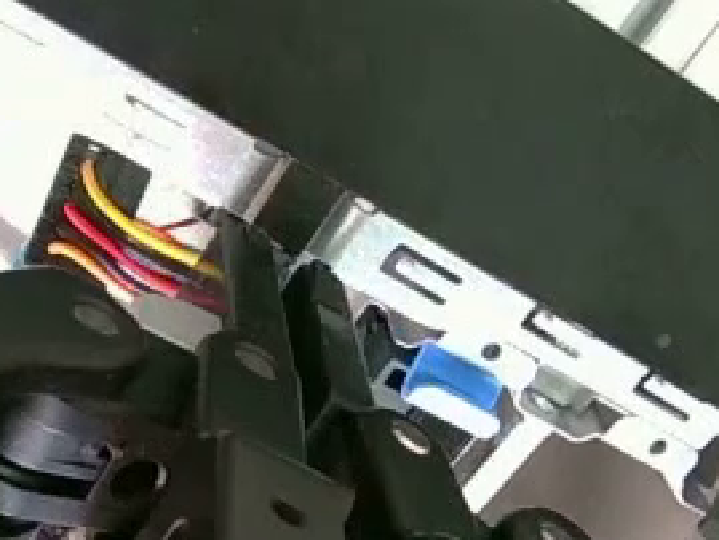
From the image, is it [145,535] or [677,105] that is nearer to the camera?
[145,535]

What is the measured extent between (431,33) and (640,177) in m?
0.036

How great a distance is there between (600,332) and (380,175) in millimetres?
41

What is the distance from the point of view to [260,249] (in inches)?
6.20

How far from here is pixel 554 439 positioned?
0.986 feet

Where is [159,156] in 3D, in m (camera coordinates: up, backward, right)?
(0.016, -0.149, -0.028)

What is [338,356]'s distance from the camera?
5.82 inches

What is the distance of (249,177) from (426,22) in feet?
0.105

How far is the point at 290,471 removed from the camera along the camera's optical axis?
0.098 metres

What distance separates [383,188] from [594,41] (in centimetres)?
3.2

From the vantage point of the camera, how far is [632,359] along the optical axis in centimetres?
16.9

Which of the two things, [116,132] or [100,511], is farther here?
[116,132]

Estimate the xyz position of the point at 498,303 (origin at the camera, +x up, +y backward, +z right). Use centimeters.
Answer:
(-0.5, -16.3, 2.0)

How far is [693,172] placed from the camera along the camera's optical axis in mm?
154

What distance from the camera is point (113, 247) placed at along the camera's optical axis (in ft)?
0.558

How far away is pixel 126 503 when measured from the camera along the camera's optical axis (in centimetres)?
10.8

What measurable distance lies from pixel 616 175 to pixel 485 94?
0.022 meters

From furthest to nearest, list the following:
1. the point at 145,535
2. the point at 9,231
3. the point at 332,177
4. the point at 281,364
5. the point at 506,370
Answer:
the point at 9,231 → the point at 506,370 → the point at 332,177 → the point at 281,364 → the point at 145,535

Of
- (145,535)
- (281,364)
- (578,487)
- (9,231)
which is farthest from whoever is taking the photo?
(9,231)

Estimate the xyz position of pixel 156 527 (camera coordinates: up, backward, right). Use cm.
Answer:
(-2.4, -9.6, -1.9)

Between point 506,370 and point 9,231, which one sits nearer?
point 506,370

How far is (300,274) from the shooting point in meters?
0.159
